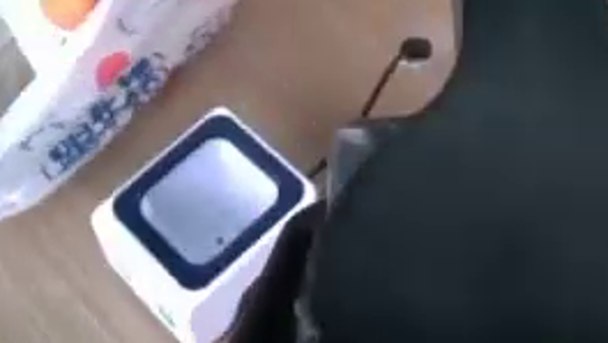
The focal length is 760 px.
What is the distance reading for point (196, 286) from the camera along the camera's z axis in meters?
0.400

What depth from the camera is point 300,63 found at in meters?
0.563

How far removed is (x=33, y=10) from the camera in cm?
48.1

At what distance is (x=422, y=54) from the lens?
55.7cm

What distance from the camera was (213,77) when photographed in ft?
1.846

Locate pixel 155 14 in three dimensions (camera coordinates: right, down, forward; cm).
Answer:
(-9.3, -10.0, 51.5)

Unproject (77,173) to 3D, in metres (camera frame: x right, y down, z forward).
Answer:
(-0.147, 0.003, 0.520)

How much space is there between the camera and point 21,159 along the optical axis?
0.478m

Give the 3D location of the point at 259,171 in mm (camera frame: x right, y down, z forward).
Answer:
(-23, 1, 430)

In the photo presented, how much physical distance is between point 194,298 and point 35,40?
209 millimetres

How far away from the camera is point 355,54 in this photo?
1.853 ft

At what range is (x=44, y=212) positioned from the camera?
50.3 centimetres

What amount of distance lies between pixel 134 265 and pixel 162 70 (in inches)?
6.58

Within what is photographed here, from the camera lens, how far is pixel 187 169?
431mm

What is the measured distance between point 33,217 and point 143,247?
0.422 feet
